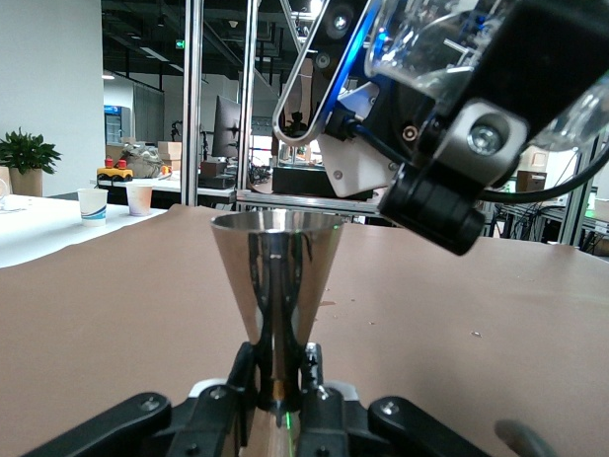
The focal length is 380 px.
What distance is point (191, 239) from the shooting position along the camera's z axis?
2.717 feet

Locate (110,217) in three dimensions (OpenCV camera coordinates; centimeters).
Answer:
(-51.8, -2.9, 101.4)

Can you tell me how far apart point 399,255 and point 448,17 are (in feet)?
2.250

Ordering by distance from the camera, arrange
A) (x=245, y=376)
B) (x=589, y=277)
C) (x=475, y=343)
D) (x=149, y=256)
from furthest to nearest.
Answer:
(x=589, y=277) > (x=149, y=256) > (x=475, y=343) > (x=245, y=376)

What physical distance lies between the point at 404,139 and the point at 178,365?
0.963 feet

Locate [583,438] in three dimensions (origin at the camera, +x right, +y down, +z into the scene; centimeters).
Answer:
(22.8, 17.2, 30.8)

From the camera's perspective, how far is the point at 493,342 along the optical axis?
1.522ft

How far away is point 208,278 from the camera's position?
1.971 ft

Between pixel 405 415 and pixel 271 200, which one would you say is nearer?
pixel 405 415

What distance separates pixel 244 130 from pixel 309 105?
5.298ft

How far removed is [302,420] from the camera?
0.340ft

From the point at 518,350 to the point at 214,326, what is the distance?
361mm

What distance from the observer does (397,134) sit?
20.1cm

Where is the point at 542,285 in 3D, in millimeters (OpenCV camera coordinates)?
(448, 108, 713)

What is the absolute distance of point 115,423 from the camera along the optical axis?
3.98 inches

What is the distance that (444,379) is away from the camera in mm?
376

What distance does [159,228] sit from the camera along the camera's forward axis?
89.6 centimetres

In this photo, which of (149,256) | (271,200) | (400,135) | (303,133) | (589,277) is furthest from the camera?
(271,200)

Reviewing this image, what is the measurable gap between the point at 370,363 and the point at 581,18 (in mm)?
335

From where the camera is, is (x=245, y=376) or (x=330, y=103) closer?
(x=245, y=376)

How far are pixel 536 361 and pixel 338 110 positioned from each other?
388 millimetres

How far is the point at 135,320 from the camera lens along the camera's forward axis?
44.2cm

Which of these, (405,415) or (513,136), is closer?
(405,415)
